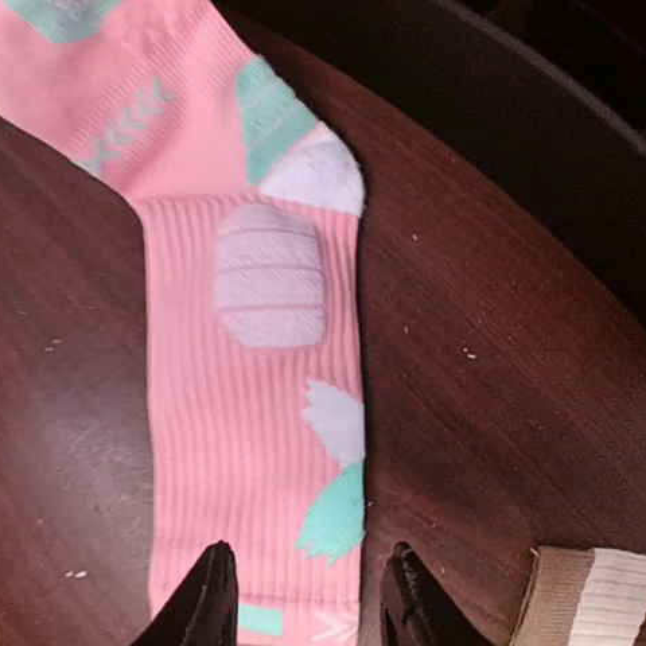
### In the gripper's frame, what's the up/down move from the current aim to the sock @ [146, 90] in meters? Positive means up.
0.107

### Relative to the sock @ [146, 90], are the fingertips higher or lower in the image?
lower

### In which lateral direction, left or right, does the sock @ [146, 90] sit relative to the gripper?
left

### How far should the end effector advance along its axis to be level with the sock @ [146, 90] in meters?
0.121

